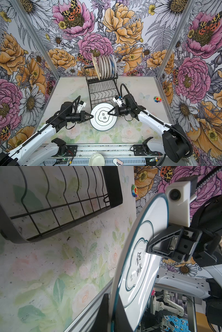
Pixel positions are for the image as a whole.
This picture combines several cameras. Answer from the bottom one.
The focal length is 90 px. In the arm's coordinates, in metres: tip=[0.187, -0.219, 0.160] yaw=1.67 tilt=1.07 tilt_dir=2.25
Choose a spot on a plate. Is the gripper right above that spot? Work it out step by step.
Plate: at (147, 258)
Spot straight below the gripper: (42, 276)
Error right in the image ≈ 0.103 m
Error up in the image ≈ 0.033 m
Image right, in the arm's axes = (cos(yaw), sin(yaw)) = (cos(1.67), sin(1.67)) = (-0.099, 0.995)
Image up, in the arm's axes = (-sin(yaw), cos(yaw)) = (-0.995, -0.099)
Move = error right · image right + error up · image up = 0.103 · (-0.099, 0.995) + 0.033 · (-0.995, -0.099) = (-0.043, 0.099) m
Goal = tip + move = (0.187, -0.219) + (-0.043, 0.099) = (0.144, -0.120) m
Distance to move = √((-0.043)² + 0.099²) = 0.108 m
Lined up (within 0.02 m)? 0.108 ≥ 0.02, so no
